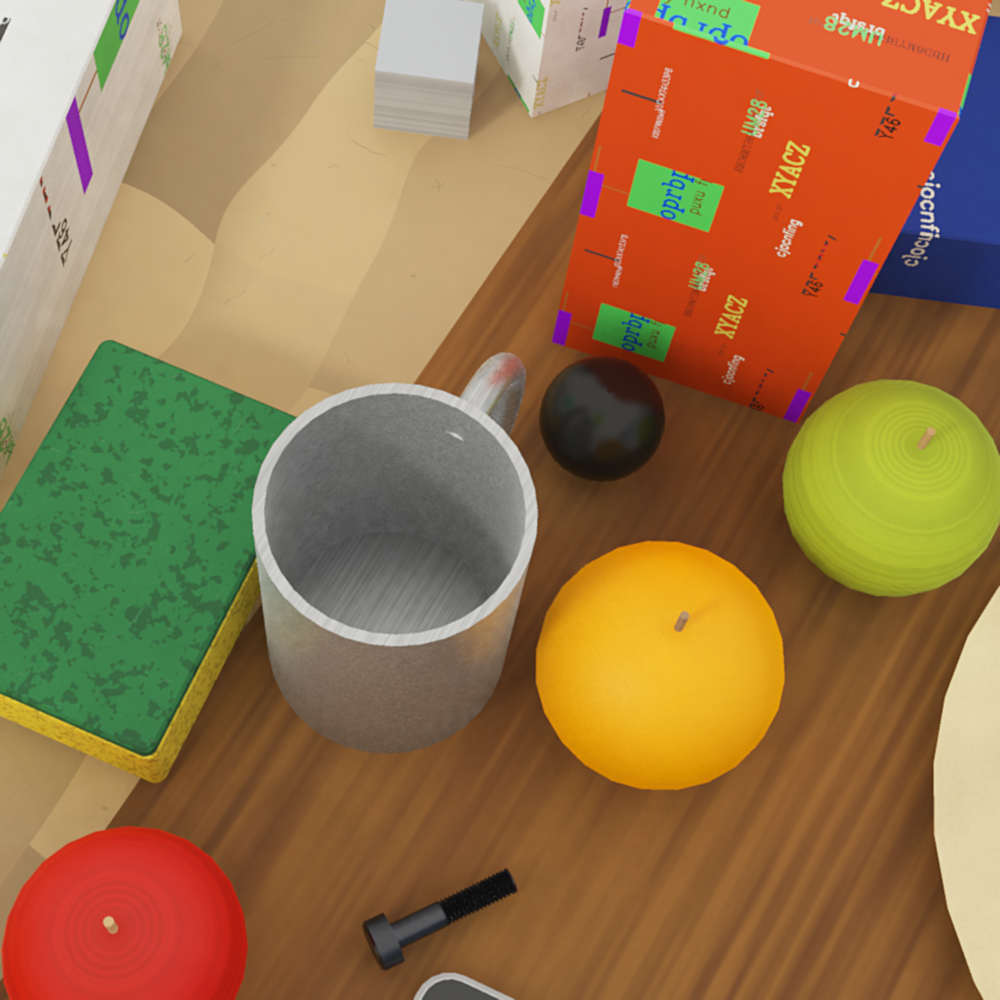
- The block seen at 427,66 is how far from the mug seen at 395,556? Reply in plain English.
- About 6.6 inches.
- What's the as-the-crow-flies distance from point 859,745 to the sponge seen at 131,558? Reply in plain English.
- I'd say 9.0 inches.
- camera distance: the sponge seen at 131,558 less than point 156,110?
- Yes.
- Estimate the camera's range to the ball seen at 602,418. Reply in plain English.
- Approximately 21.9 inches.
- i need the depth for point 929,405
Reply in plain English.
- Roughly 21.4 inches from the viewpoint.
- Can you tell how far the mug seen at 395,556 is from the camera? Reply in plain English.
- Around 22.4 inches.
